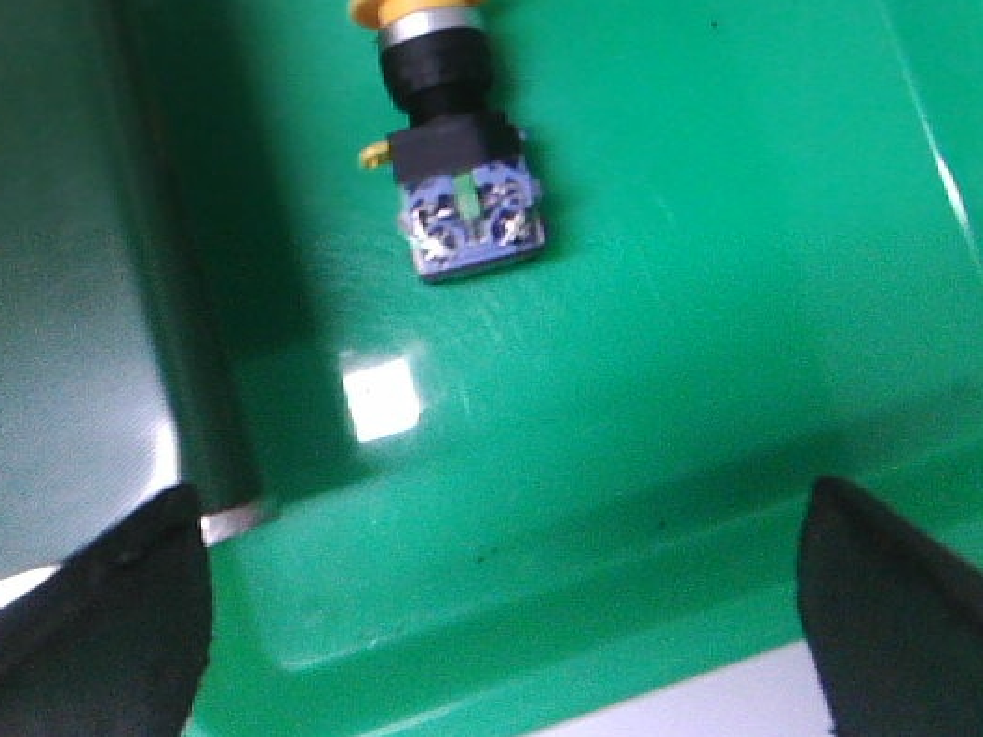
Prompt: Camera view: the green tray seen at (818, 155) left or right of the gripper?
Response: Right

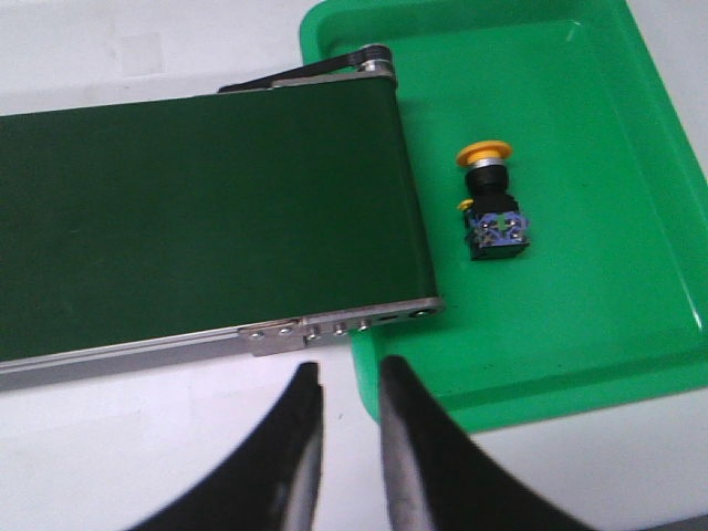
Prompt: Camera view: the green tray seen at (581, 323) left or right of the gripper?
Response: Right

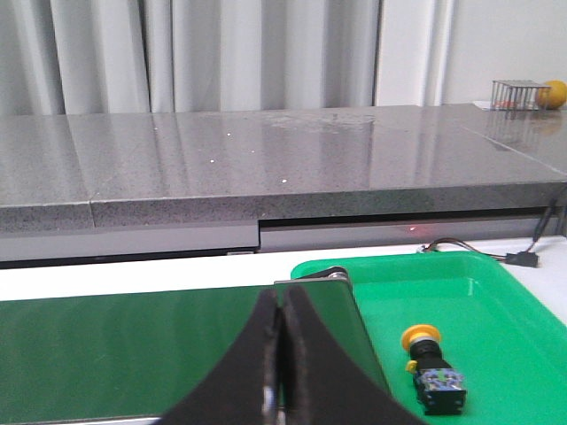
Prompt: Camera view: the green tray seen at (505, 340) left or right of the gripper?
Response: Right

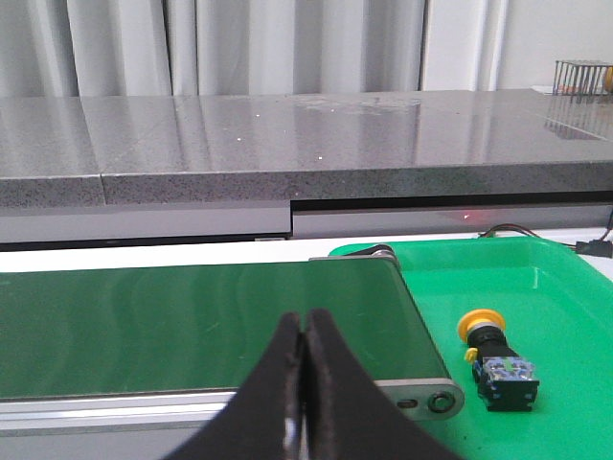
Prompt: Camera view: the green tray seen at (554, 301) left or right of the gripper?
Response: Right

